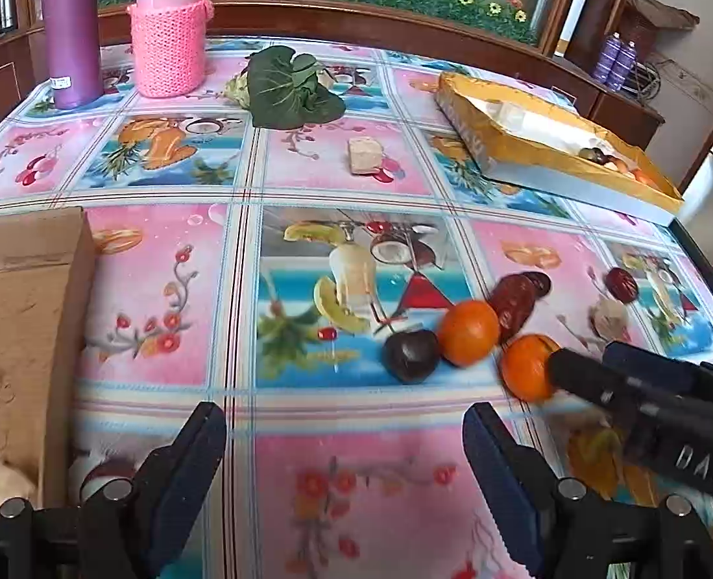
Q: If I'm looking through this camera, how far away is the spot at pixel column 465, row 172? I need it in millimeters. Format: JSON
A: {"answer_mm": 335}
Q: If I'm looking through this camera, how far away is the spot at pixel column 146, row 286? I need it in millimeters. Format: JSON
A: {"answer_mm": 194}
Q: If I'm looking through this camera, how far away is the spot at pixel column 415, row 483? I need it in millimeters. Format: JSON
A: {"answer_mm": 154}
Q: If I'm looking through this camera, how far away is the spot at pixel column 352, row 568? I need it in millimeters. Format: JSON
A: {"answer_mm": 126}
